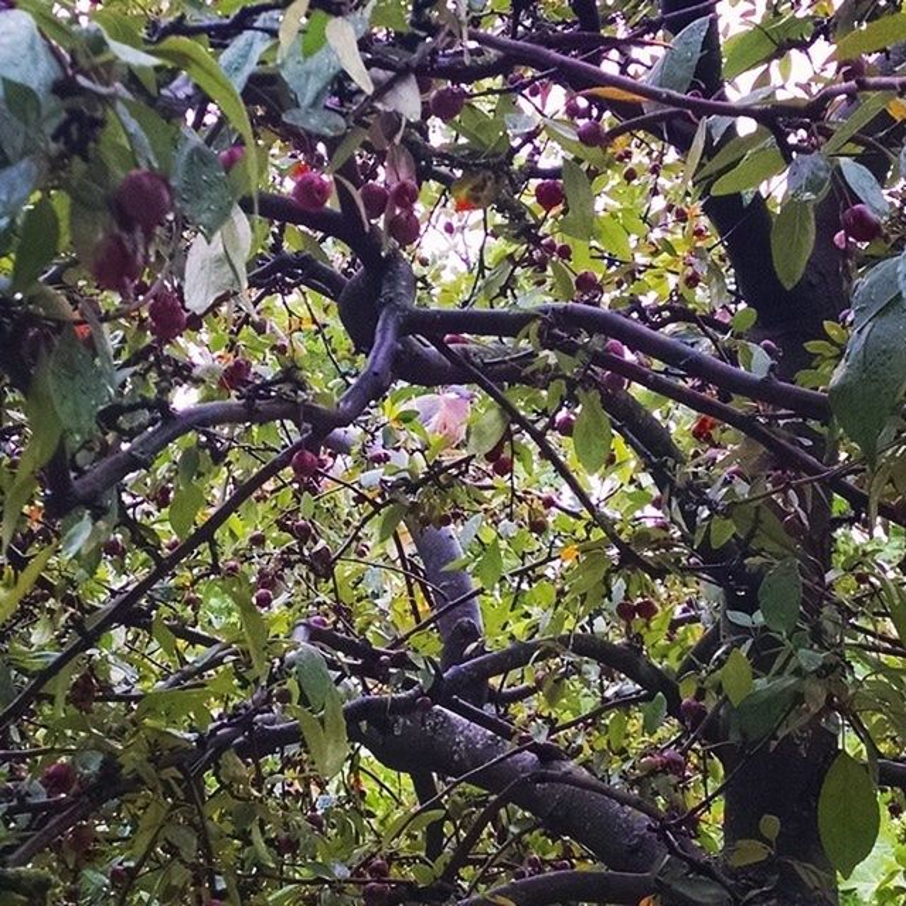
How wide do my fingers need to spread to hold the small round fruit @ x=143, y=200 in cm? Answer: approximately 2 cm
Longest visible extent of the green leaf @ x=211, y=87 in cm? Answer: approximately 6 cm
If I'm looking through this camera, how far away is the green leaf @ x=211, y=87 in cm? Answer: approximately 59 cm
